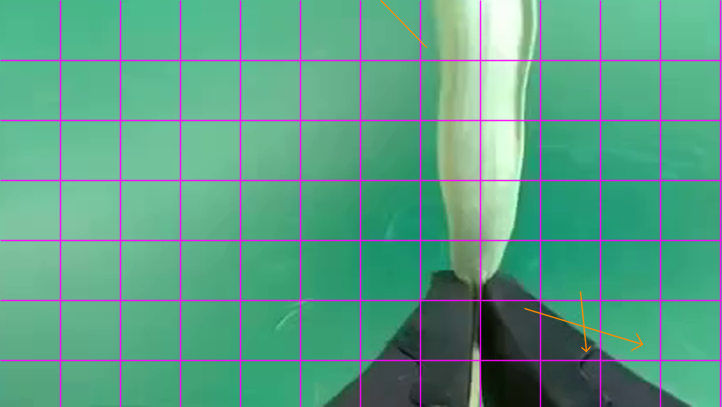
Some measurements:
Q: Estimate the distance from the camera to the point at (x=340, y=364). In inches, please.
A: 6.5in
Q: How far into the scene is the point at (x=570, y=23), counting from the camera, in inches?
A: 5.7in
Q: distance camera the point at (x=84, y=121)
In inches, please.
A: 6.4in
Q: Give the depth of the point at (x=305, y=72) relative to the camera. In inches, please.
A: 6.1in
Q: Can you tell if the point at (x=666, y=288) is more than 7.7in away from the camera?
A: no
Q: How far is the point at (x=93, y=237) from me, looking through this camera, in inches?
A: 6.6in
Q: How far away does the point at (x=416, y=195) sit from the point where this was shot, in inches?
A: 6.1in
